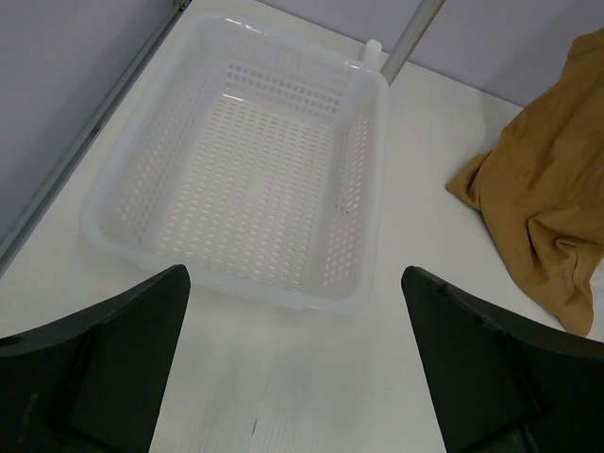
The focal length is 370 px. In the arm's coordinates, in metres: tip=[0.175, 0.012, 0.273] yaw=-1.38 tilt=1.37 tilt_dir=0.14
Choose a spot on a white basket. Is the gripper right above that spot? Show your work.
White basket: at (242, 172)
Spot straight below the gripper: (235, 368)
Error right in the image ≈ -0.016 m
Error up in the image ≈ 0.242 m
Image right, in the arm's axes = (cos(yaw), sin(yaw)) = (cos(-1.38), sin(-1.38)) = (0.190, -0.982)
Image up, in the arm's axes = (-sin(yaw), cos(yaw)) = (0.982, 0.190)
Move = error right * image right + error up * image up = -0.016 * (0.190, -0.982) + 0.242 * (0.982, 0.190) = (0.235, 0.062) m
Target = tip + move = (0.175, 0.012) + (0.235, 0.062) = (0.410, 0.074) m
Distance to move = sqrt(0.235^2 + 0.062^2) = 0.243 m
Lined up (within 0.02 m)? 0.243 >= 0.02, so no
